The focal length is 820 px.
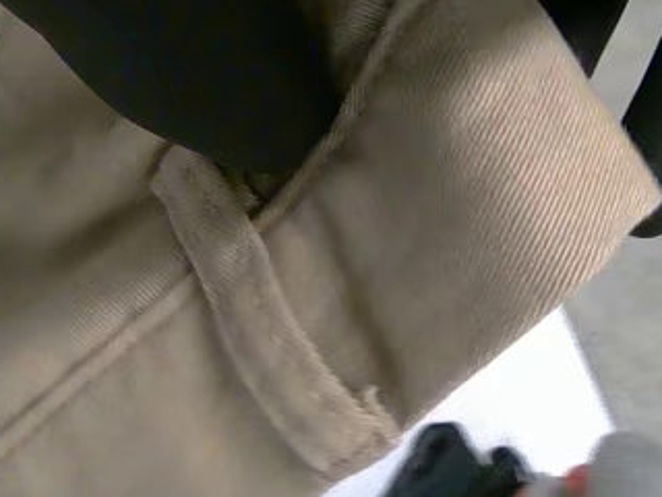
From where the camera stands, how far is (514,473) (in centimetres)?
46.6

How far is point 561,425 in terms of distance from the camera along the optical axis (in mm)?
650

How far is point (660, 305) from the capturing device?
680 mm

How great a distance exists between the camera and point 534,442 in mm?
606

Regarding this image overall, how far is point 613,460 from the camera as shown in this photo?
1.281ft

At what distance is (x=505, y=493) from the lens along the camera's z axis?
451 millimetres
